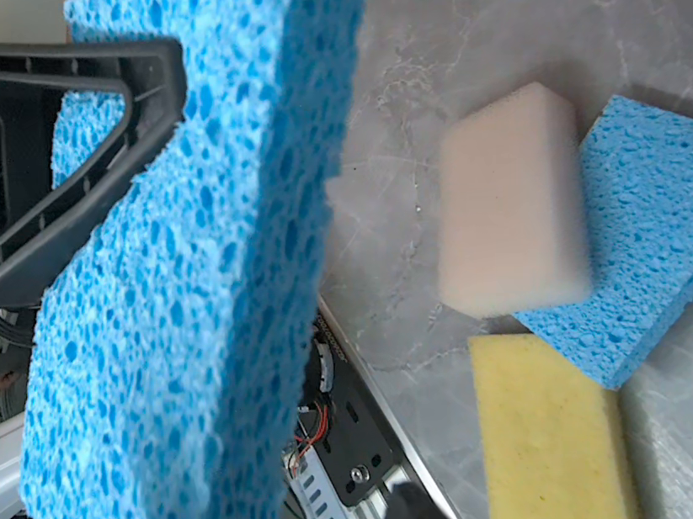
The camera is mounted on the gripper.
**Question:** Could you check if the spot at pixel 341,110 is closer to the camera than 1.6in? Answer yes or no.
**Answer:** no

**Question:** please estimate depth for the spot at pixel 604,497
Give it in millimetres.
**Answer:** 339

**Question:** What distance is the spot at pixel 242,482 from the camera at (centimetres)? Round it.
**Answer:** 9

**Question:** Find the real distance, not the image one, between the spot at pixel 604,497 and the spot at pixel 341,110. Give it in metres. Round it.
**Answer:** 0.31

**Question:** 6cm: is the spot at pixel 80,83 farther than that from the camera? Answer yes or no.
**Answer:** yes

